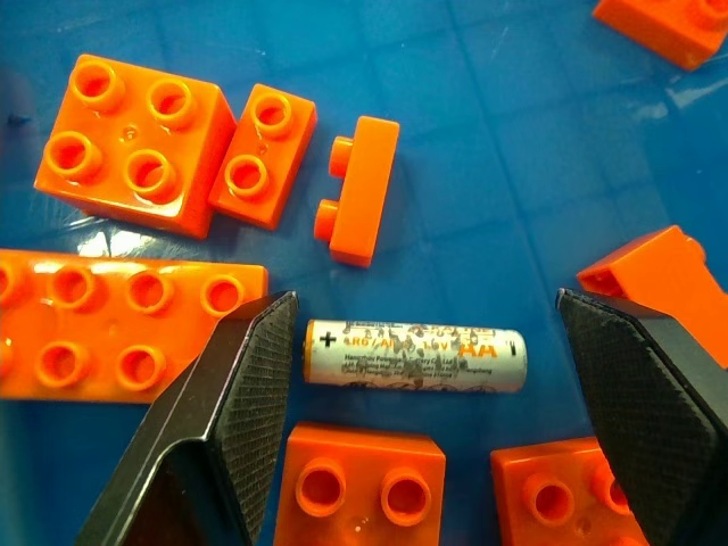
Operator: which is nearer, pixel (656, 24) or pixel (72, 159)
Robot: pixel (72, 159)
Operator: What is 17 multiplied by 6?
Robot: 102
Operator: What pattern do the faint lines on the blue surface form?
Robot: A grid of squares
Operator: Guess how far the battery @ (414, 356) is from the lens. Use cm.
Robot: 9.8
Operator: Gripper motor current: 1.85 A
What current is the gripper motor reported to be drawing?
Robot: 1.85 A
Operator: From where this photo was taken, how far away is pixel (298, 522) (cm)?
Robot: 8.7
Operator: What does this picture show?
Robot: A gripper's two dark fingers are positioned on either side of a worn AA battery lying on a blue surface among orange toy bricks.
